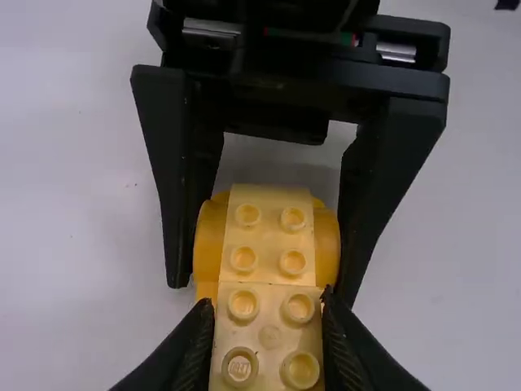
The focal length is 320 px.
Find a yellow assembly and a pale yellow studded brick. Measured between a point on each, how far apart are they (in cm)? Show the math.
Yellow assembly: pixel (325, 244), depth ≈ 11.0 cm
Pale yellow studded brick: pixel (269, 330), depth ≈ 9.1 cm
Gap in the image plane ≈ 2.9 cm
Depth gap = 11.0 - 9.1 = 1.9 cm
Total distance = √(gap in the image plane² + depth gap²) = √(2.9² + 1.9²) = 3.5 cm
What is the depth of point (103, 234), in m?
0.149
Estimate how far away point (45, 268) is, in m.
0.138
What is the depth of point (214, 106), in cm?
12.9
